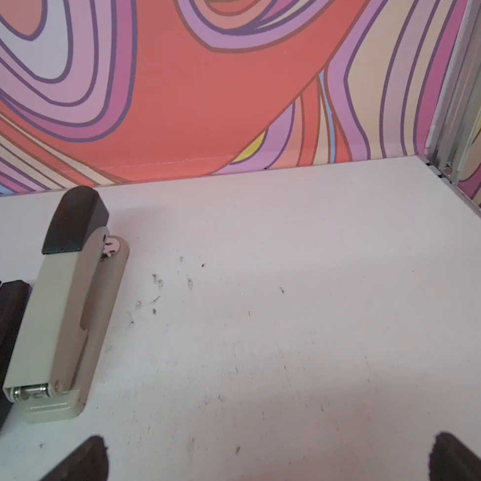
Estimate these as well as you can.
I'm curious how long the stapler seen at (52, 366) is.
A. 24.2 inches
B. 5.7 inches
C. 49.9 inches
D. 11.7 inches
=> B
